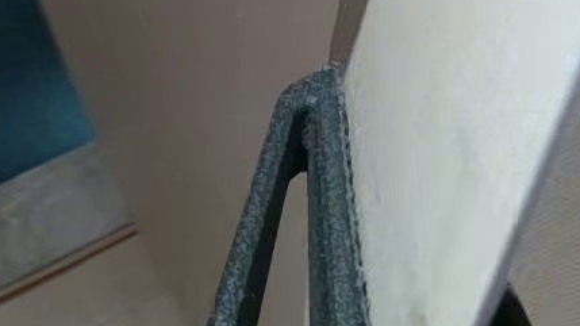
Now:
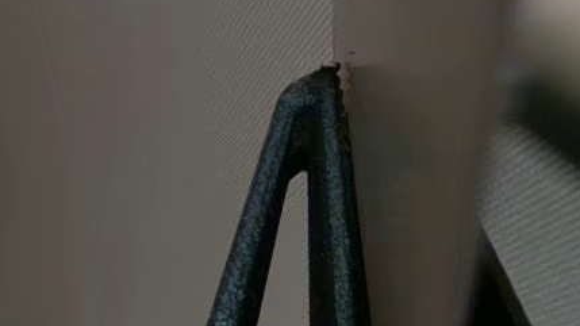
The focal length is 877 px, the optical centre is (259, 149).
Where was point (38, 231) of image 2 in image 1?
[145, 46]
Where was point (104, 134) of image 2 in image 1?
out of view
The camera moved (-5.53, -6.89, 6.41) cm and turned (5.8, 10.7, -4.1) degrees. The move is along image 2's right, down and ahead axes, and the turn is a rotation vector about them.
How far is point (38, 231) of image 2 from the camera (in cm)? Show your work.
In image 1: (145, 46)
Lens distortion: small
Corrected for the turn = (145, 46) rotated by (-5.8, -10.7, 4.1) degrees = (-21, 119)
Disparity in y = 119 - 231 = -112 px
Pixels from centre = 119 - 149 = -30 px
Depth = (focal length * move down - pixels from centre * move ahead) / disparity = (877 * (-6.89) - (-30) * 6.41) / (-112) = (-6042.53 - (-192.3)) / (-112) = -5850.23 / (-112) = 52.2 cm
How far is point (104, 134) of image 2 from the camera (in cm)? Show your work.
In image 1: out of view, so can't triangulate
Estimated depth ≈ 35.7 cm
